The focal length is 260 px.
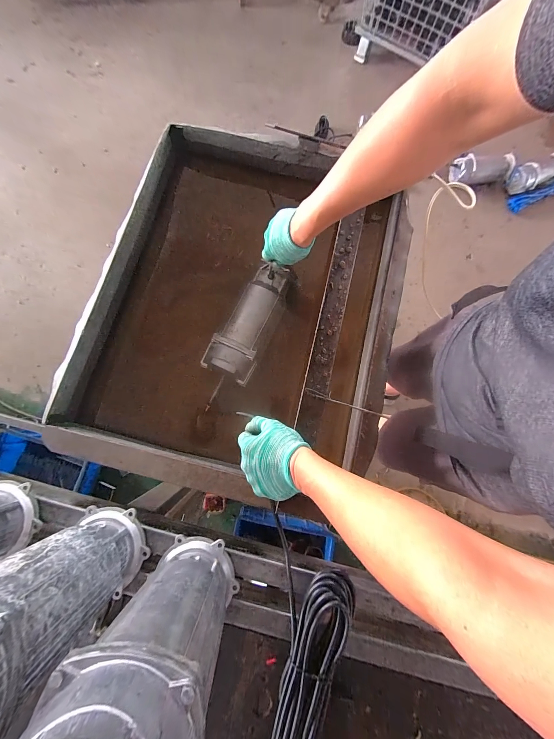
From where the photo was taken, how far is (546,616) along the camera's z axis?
144 millimetres

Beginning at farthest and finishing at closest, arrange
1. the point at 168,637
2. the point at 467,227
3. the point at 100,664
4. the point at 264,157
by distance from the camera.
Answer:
the point at 467,227 → the point at 264,157 → the point at 168,637 → the point at 100,664

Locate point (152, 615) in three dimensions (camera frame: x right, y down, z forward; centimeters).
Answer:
(-12.2, 24.1, 25.7)

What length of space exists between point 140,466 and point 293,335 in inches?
17.45

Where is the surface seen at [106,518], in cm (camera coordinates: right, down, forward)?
(-27.7, 24.2, 42.4)

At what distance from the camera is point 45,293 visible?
4.642 ft

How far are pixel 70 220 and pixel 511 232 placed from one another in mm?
2614

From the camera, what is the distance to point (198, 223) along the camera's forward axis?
69.7 cm

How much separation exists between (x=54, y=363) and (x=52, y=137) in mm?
1336

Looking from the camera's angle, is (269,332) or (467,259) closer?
(269,332)

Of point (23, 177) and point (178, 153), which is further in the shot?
point (23, 177)

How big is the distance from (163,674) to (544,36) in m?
0.55

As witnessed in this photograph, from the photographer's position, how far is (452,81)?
23.6 centimetres

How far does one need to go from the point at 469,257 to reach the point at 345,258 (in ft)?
4.53

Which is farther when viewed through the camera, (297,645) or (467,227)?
(467,227)

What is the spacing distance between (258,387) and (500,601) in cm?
52.8

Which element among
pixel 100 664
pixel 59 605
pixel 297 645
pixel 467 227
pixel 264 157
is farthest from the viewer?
pixel 467 227

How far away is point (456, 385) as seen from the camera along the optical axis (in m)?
0.38

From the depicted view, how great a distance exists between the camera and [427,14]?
1445 millimetres

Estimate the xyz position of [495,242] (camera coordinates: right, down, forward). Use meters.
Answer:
(1.256, -0.731, 1.503)

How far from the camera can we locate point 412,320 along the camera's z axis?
139.7cm

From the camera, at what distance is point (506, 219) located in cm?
153.7

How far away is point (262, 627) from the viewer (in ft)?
1.39
